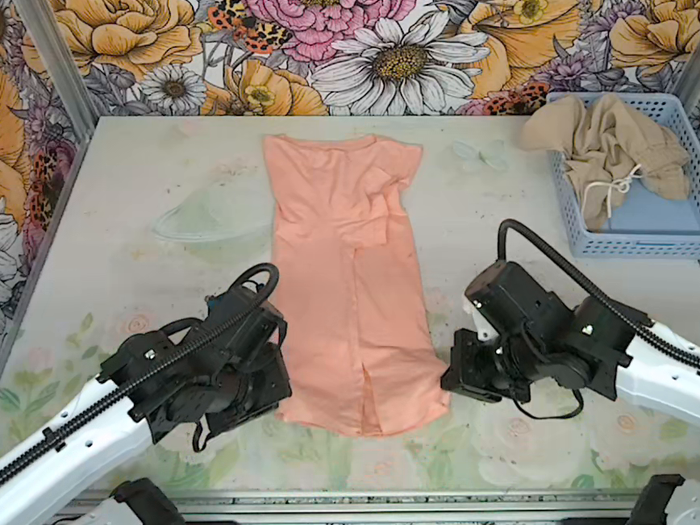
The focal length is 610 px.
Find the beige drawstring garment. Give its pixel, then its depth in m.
(602, 145), 1.088 m
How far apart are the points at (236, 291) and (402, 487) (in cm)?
40.9
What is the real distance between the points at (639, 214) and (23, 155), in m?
1.084
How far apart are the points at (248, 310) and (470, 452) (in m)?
0.448
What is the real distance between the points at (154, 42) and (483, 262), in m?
0.715
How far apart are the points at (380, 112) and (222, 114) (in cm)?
32.6
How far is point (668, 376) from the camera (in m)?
0.508
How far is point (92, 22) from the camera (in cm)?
110.1
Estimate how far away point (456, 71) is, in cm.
118.3
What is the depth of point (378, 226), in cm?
104.8
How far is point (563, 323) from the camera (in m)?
0.614
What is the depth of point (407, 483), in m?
0.815
